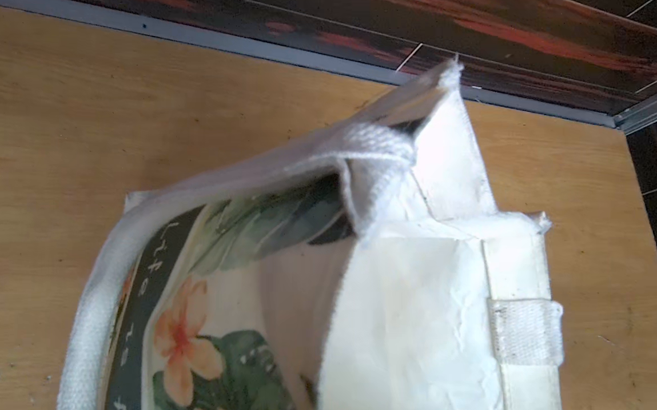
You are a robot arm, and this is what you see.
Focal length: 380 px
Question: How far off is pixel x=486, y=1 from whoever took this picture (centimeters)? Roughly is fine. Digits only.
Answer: 46

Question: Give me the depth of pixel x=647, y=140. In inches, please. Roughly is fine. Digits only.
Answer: 30

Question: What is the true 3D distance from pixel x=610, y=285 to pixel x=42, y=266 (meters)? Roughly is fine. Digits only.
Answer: 0.76

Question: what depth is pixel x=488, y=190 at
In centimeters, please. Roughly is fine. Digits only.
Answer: 23

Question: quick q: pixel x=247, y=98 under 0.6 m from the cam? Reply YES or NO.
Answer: YES.

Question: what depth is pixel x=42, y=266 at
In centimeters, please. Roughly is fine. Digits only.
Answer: 30

